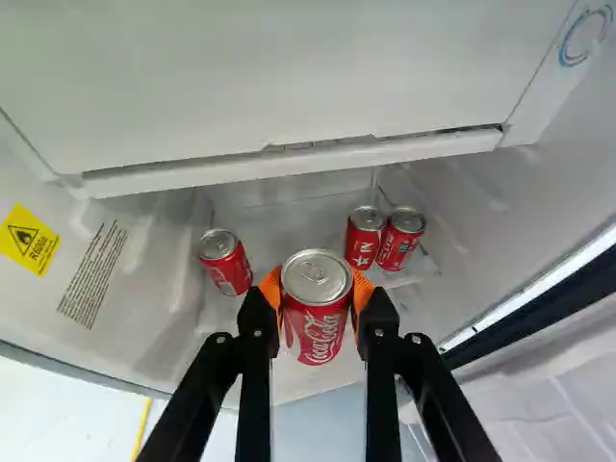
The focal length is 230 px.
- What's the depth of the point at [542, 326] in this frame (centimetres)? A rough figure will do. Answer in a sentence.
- The depth of the point at [542, 326] is 25 centimetres.
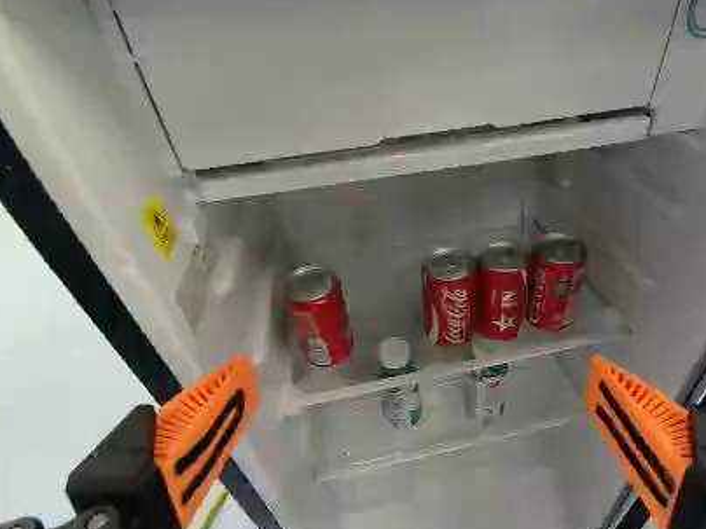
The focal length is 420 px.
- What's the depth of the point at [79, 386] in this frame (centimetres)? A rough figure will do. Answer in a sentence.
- The depth of the point at [79, 386] is 104 centimetres.
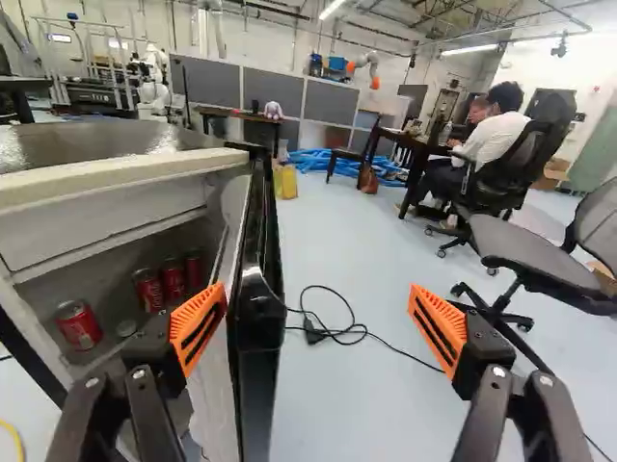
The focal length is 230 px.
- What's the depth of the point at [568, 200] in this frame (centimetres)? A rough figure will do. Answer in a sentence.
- The depth of the point at [568, 200] is 466 centimetres.
